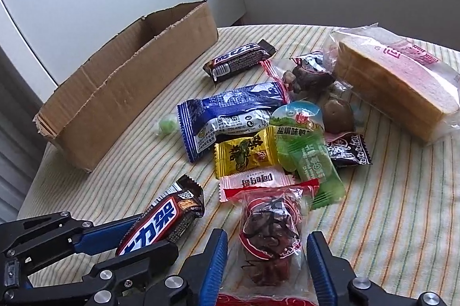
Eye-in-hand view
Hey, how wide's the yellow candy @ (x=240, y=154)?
2.3 centimeters
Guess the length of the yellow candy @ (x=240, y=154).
4.5 centimeters
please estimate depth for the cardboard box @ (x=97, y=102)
18.3 centimeters
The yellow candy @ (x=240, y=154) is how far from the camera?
16.5 centimeters
